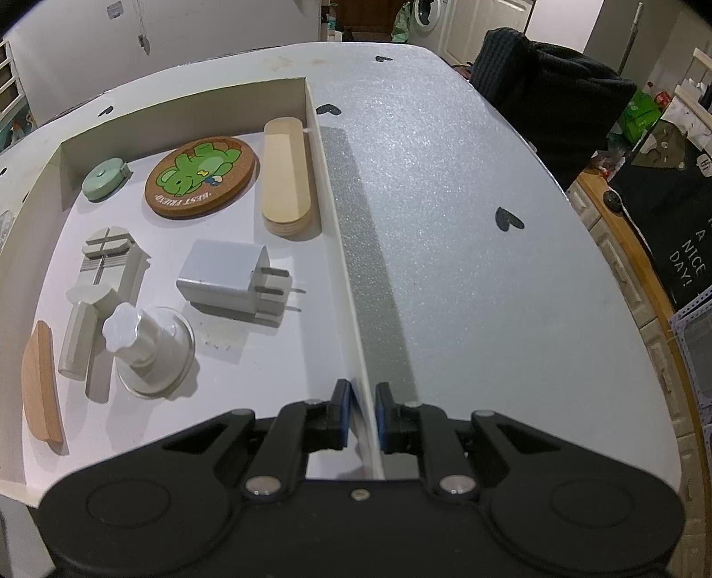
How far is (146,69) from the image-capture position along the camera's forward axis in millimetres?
687

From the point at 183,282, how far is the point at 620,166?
1.654 m

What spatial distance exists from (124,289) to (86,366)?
0.056m

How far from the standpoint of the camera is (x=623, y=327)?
0.669ft

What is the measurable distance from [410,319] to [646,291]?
124.5 centimetres

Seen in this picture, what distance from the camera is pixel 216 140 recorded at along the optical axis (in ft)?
0.803

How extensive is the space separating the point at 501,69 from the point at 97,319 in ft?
1.636

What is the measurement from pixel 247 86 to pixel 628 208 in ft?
4.624

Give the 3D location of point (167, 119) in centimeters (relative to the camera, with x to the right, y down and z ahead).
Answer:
(-18.3, -17.5, 23.2)

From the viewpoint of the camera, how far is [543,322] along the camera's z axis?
0.652 feet

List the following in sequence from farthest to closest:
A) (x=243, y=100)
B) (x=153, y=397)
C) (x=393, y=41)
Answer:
(x=393, y=41)
(x=243, y=100)
(x=153, y=397)

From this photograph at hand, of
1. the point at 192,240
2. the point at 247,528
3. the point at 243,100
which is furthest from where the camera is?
the point at 243,100

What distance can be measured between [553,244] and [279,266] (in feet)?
0.687

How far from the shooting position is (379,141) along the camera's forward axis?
271mm

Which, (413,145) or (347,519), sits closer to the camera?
(347,519)

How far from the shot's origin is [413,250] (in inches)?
8.47

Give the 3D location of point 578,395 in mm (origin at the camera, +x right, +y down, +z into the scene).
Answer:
(138, 57, 176)

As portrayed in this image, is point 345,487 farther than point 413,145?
No

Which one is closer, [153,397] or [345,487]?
[345,487]

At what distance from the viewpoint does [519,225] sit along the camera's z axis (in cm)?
23.9

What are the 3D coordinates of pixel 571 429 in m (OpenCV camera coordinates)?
(0.128, 0.075, 0.166)

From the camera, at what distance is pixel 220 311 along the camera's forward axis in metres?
0.181

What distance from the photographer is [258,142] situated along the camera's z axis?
0.847 feet
